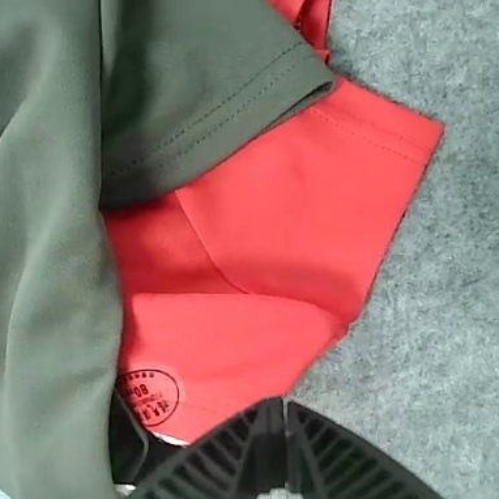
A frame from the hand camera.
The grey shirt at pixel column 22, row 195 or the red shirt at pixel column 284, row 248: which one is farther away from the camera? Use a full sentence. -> Looking at the grey shirt at pixel column 22, row 195 and the red shirt at pixel column 284, row 248, the one further back is the red shirt.
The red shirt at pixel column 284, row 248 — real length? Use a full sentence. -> Along its longest axis, the red shirt at pixel column 284, row 248 measures 13.5 centimetres.
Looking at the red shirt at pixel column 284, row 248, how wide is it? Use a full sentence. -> The physical width of the red shirt at pixel column 284, row 248 comes out to 8.2 centimetres.
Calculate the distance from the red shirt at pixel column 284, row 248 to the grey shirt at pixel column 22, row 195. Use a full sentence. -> From the red shirt at pixel column 284, row 248 to the grey shirt at pixel column 22, row 195 it is 9.5 centimetres.
